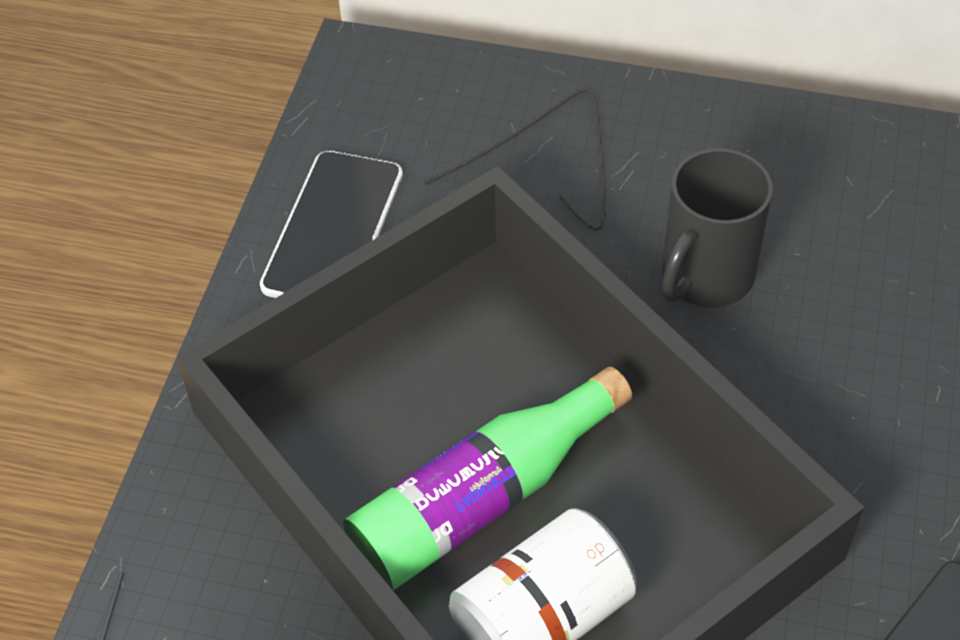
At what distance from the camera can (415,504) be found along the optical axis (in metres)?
1.056

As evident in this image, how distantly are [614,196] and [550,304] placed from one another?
5.13 inches

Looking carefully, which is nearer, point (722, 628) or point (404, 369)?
point (722, 628)

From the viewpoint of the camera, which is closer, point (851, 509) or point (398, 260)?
point (851, 509)

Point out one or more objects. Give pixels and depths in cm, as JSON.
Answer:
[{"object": "mug", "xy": [712, 245], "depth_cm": 117.0}, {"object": "bottle", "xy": [477, 480], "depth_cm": 107.0}]

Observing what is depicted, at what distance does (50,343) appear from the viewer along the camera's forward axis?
83.41 inches

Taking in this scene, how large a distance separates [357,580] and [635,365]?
29.5 cm

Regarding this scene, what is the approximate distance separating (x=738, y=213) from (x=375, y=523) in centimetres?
40.7

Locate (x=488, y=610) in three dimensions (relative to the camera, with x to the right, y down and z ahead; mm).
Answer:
(6, 188, 992)

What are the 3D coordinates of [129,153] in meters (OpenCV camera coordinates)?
(-0.534, -0.253, 2.330)

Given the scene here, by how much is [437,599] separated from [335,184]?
0.399 m

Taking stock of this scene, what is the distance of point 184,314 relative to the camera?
214.4 cm

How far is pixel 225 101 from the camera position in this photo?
2.392 m

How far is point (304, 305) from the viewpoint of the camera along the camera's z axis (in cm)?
115.7

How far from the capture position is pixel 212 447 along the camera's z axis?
116.2 cm

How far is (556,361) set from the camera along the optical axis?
119.9cm

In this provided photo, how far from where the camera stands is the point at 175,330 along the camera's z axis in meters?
2.127

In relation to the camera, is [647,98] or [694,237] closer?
[694,237]
